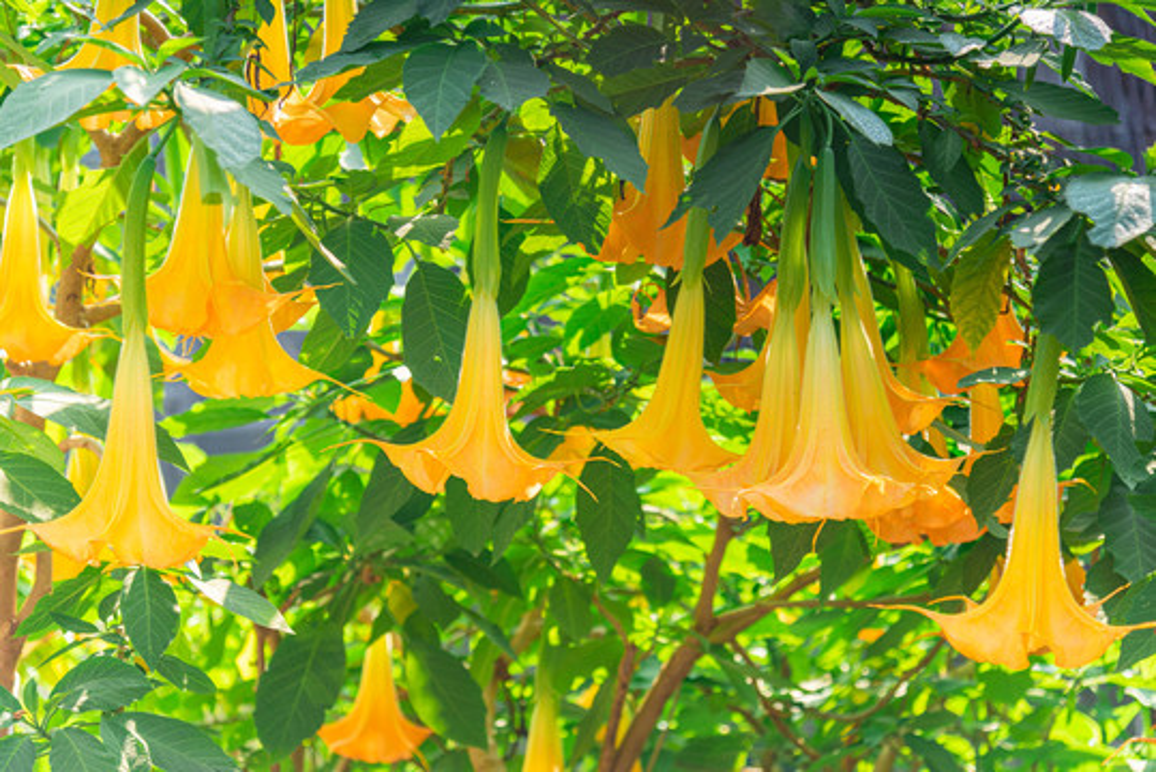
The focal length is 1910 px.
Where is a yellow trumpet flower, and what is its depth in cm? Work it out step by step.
Location: (1030, 584)
Opposite edges: (1021, 667), (1045, 417)
Size in pixels = √((1045 - 1021)² + (667 - 417)²) = 251 px
True size ≈ 16.2 cm
Depth = focal length × true size / size in pixels = 1910 × 16.2 / 251 = 123.3 cm
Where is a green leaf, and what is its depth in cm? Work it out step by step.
Location: (434, 329)
Opposite edges: (430, 262), (436, 395)
Size in pixels = √((436 - 430)² + (395 - 262)²) = 133 px
True size ≈ 9.9 cm
Depth = focal length × true size / size in pixels = 1910 × 9.9 / 133 = 142.2 cm
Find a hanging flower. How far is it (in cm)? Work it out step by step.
Location: (674, 402)
Opposite edges: (661, 468), (700, 279)
Size in pixels = √((700 - 661)² + (468 - 279)²) = 193 px
True size ≈ 13.4 cm
Depth = focal length × true size / size in pixels = 1910 × 13.4 / 193 = 132.6 cm
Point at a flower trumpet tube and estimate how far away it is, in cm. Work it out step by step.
Location: (129, 444)
Opposite edges: (125, 565), (142, 161)
Size in pixels = √((142 - 125)² + (565 - 161)²) = 404 px
True size ≈ 25.1 cm
Depth = focal length × true size / size in pixels = 1910 × 25.1 / 404 = 118.7 cm
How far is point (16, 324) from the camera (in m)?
1.31
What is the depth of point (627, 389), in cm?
185.6
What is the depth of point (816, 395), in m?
1.23
